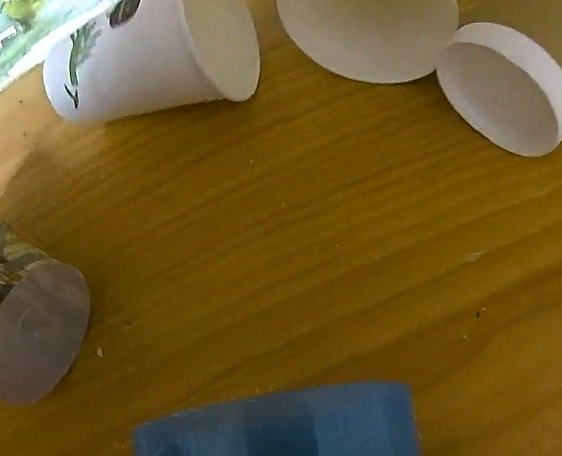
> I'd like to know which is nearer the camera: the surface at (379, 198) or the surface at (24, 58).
The surface at (379, 198)
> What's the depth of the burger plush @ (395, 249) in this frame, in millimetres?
Not in view
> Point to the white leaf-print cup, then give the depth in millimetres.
(141, 57), 170 mm
